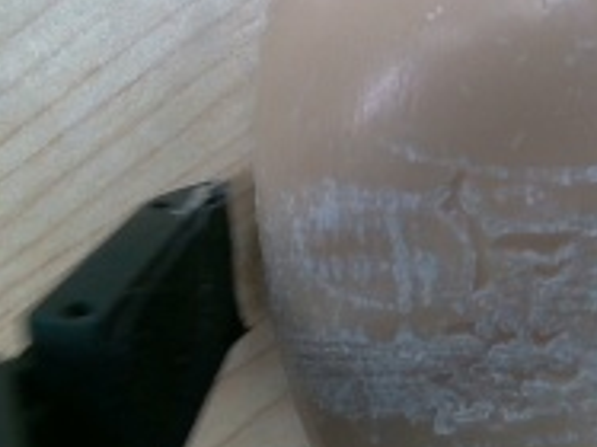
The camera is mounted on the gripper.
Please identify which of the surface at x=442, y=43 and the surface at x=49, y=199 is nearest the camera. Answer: The surface at x=442, y=43
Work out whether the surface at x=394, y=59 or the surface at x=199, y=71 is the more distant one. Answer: The surface at x=199, y=71
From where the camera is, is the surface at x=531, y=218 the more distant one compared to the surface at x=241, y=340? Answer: Nope
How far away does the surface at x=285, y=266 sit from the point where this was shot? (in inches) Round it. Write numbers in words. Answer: Three inches
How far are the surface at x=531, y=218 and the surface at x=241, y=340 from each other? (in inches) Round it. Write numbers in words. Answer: Two inches
